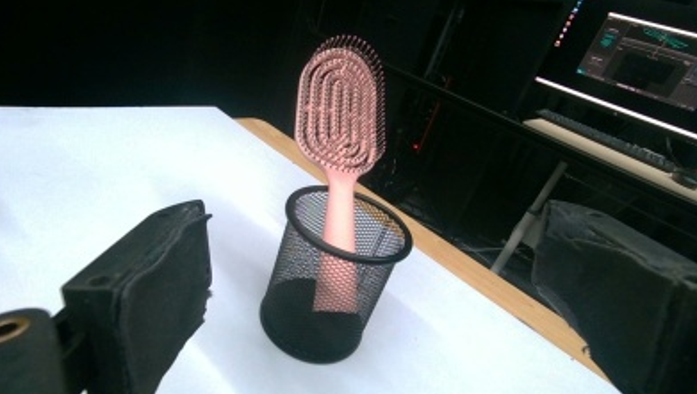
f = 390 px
The point at [412, 211] is at a depth of 207 cm.
The photo places the point at [664, 221] at a depth of 136 cm.
Seen from the camera, the point at [70, 175] lies at a depth of 36 cm.
The point at [544, 173] lies at a distance from the point at [551, 52] of about 48 cm.
Of the pair the point at [343, 134] and the point at [551, 52], the one farther out is the point at [551, 52].
